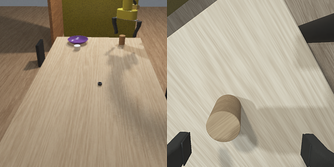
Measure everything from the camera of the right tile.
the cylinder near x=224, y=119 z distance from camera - 14 cm.
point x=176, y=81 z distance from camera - 19 cm.
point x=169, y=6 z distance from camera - 74 cm.
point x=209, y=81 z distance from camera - 19 cm.
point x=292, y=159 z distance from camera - 22 cm.
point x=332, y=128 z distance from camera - 21 cm.
